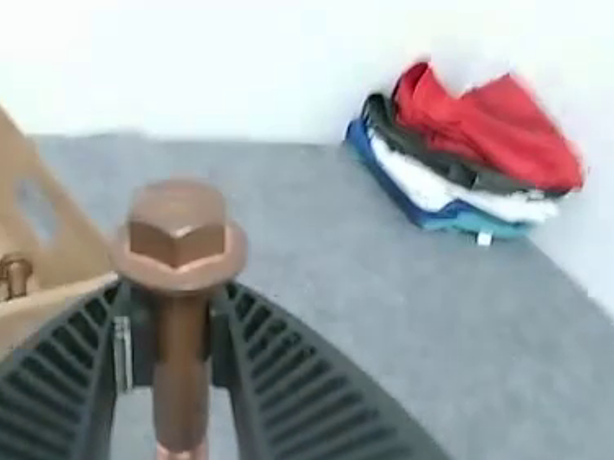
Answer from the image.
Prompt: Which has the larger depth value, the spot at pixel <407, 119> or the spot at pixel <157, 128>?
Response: Of the spot at pixel <407, 119> and the spot at pixel <157, 128>, the more remote from the camera is the spot at pixel <407, 119>.

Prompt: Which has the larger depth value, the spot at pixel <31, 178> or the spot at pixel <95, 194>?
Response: Of the spot at pixel <31, 178> and the spot at pixel <95, 194>, the more remote from the camera is the spot at pixel <95, 194>.

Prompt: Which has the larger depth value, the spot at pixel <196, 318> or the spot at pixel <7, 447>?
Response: Of the spot at pixel <196, 318> and the spot at pixel <7, 447>, the more remote from the camera is the spot at pixel <196, 318>.

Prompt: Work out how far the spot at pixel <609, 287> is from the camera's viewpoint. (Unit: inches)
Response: The spot at pixel <609, 287> sits 28.9 inches from the camera.

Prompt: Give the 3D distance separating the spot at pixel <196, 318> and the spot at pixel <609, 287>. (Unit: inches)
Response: The segment joining the spot at pixel <196, 318> and the spot at pixel <609, 287> has a length of 26.7 inches.

